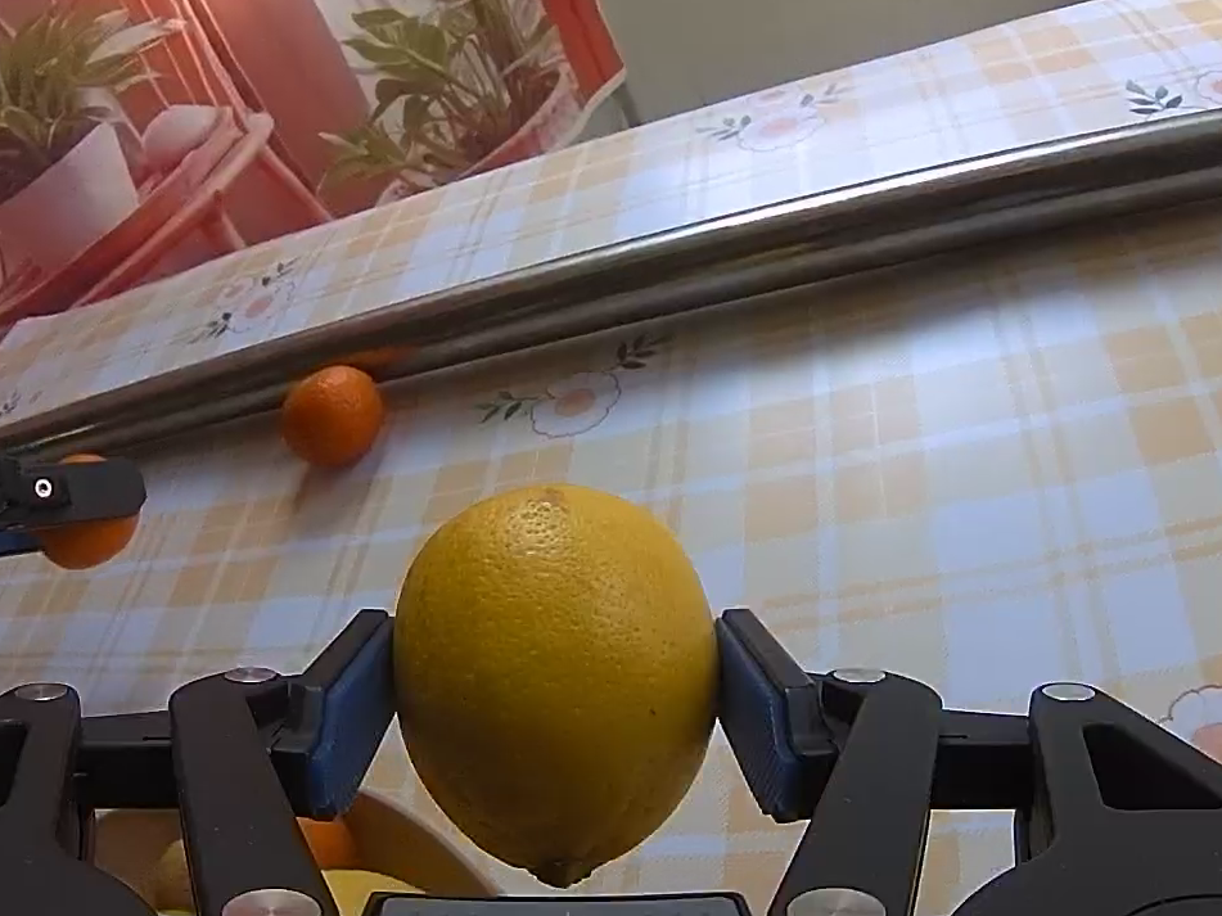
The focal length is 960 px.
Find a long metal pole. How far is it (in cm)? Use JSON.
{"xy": [903, 207], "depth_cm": 27.4}
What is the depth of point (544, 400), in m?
0.318
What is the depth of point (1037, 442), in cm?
22.1
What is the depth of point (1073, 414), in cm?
22.1
